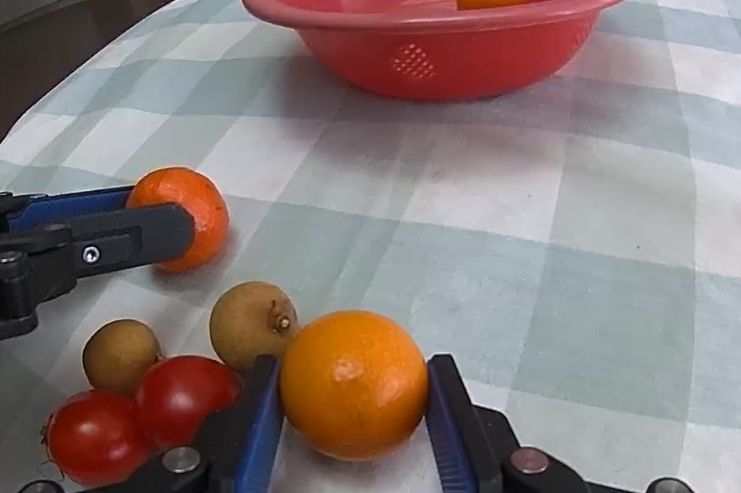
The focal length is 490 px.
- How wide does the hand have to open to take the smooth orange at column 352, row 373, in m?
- Maybe 0.034 meters.
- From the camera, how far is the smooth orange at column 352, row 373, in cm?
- 10.4 centimeters or so.
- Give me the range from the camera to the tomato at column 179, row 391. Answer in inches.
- Roughly 4.7 inches from the viewpoint.
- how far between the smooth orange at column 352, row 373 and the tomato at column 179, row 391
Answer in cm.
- Straight line: 4.9 centimeters.
